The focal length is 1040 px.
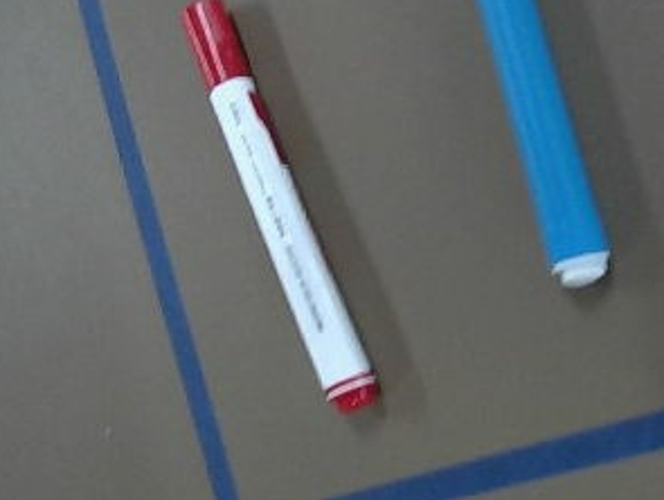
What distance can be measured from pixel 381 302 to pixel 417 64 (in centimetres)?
7.2

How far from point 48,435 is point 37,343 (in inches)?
1.41

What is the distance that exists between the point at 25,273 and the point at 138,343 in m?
0.067

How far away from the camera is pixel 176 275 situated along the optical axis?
0.365 meters

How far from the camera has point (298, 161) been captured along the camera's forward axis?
13.18 inches

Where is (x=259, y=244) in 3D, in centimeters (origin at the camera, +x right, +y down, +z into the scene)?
(-2.4, -0.2, 34.4)

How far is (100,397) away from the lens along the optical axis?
386 millimetres

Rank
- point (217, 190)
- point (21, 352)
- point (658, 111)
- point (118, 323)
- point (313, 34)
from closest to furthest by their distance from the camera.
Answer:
1. point (658, 111)
2. point (313, 34)
3. point (217, 190)
4. point (118, 323)
5. point (21, 352)

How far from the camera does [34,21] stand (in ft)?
1.345

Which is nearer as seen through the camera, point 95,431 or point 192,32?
point 192,32

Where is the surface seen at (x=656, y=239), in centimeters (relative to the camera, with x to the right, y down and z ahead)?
(8.4, -0.3, 26.6)

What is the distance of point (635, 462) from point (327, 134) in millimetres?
137

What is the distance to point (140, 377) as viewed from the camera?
0.374 m

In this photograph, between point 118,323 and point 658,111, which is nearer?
point 658,111

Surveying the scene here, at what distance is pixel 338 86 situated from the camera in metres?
0.326

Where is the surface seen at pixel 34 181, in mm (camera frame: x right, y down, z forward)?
(-115, -26, 409)

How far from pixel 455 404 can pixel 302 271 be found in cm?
6.2

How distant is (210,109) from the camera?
357 millimetres

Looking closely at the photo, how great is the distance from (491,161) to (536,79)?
1.14 inches

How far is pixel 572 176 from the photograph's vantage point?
10.62 inches

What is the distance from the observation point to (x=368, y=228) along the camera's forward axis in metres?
0.319

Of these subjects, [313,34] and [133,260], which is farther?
[133,260]

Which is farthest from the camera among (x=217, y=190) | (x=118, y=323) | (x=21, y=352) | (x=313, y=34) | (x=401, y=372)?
(x=21, y=352)
